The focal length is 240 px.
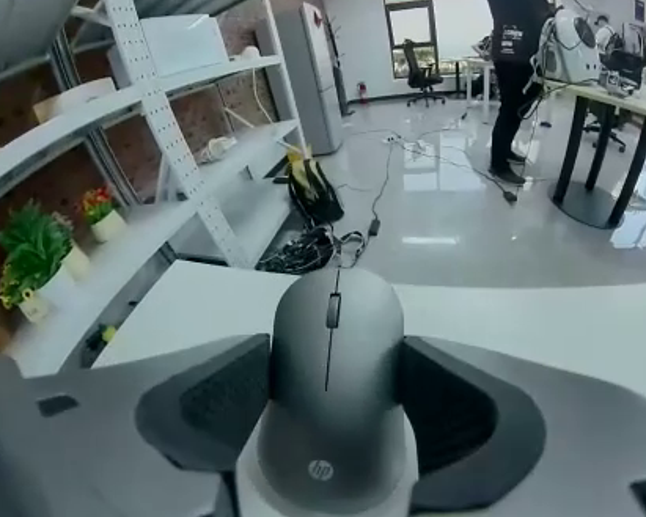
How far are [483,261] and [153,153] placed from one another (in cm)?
195.2

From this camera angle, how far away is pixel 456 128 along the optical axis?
223.2 centimetres

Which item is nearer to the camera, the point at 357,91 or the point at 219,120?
the point at 219,120

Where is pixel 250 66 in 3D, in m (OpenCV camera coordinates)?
(-0.386, -0.950, 0.949)

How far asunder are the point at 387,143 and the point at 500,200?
1381mm

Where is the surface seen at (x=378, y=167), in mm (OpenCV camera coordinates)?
(480, -790, 1941)

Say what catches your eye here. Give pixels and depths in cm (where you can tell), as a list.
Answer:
- grey computer mouse [332,388]
- person [517,43]: 74.2 cm

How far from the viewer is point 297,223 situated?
1.580 m

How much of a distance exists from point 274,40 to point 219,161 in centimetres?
84.8

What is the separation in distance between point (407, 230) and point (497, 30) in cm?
135.3

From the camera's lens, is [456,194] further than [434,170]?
No

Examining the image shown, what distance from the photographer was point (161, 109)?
0.617m

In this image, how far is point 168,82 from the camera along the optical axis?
2.010 feet

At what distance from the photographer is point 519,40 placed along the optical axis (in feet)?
2.378

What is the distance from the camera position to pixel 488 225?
47.16 inches

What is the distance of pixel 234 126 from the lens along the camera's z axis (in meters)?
1.750

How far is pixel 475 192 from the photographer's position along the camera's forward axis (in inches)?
55.51

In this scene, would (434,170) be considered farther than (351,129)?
No
